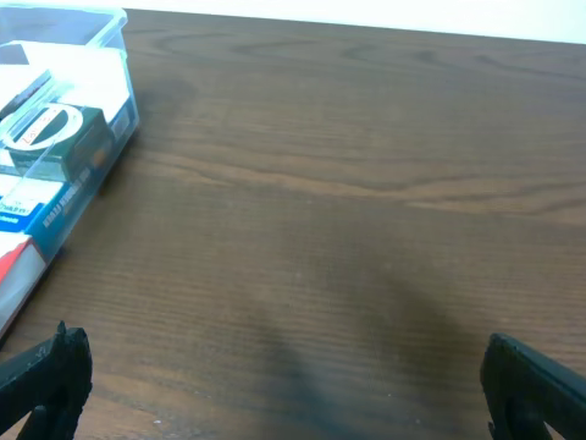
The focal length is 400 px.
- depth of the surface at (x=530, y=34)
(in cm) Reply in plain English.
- 53.6 centimetres, roughly.
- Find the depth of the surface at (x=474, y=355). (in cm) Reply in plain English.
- About 23.5 centimetres.
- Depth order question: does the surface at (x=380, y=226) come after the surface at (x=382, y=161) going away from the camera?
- Nope
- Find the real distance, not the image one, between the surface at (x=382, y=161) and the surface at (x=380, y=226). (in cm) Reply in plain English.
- I get 7.9 centimetres.
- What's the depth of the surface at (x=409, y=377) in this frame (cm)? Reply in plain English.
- 22.5 centimetres.
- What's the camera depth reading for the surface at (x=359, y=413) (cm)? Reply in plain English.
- The depth is 21.2 centimetres.
